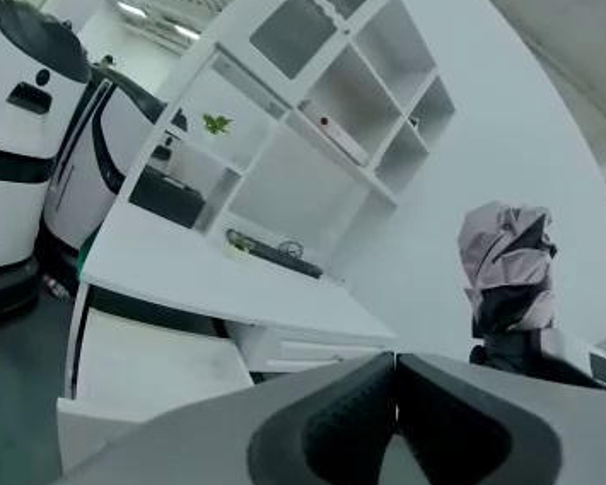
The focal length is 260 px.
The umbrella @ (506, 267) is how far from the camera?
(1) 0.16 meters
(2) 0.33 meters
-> 1
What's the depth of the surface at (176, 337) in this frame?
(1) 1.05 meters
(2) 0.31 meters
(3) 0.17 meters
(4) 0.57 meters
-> 4
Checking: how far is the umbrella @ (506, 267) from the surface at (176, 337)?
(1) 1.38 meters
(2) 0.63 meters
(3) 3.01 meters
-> 2
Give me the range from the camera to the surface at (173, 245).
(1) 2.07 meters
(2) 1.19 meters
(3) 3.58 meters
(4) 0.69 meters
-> 4
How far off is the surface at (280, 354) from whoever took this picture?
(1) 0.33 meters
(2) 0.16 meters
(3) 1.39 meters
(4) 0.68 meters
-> 4
